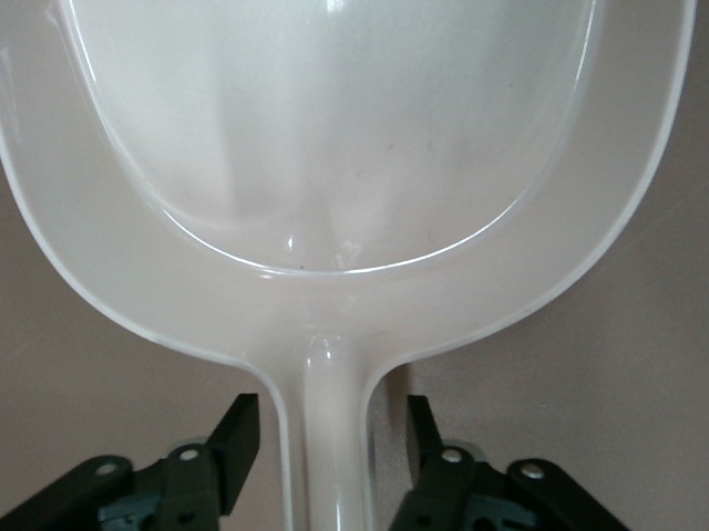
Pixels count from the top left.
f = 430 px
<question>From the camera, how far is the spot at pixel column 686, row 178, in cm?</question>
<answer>16.8 cm, roughly.</answer>
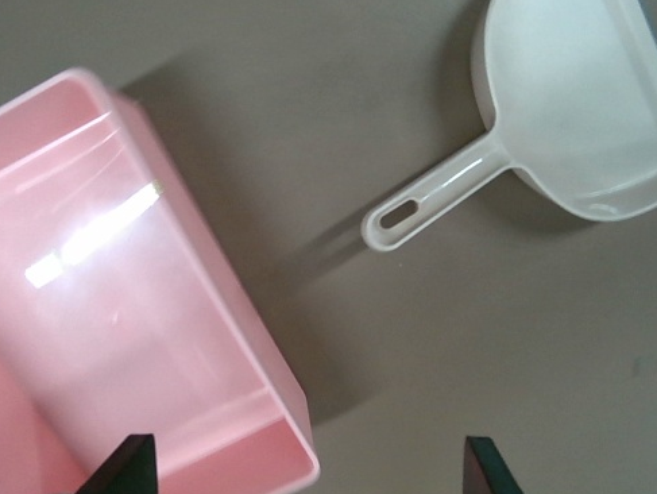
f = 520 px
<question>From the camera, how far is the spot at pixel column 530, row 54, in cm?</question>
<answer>41.4 cm, roughly.</answer>
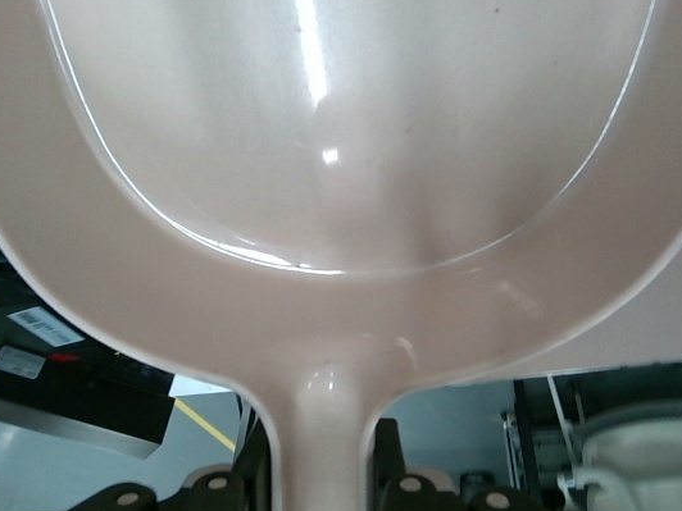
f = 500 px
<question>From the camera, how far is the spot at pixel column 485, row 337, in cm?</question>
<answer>15.5 cm, roughly.</answer>
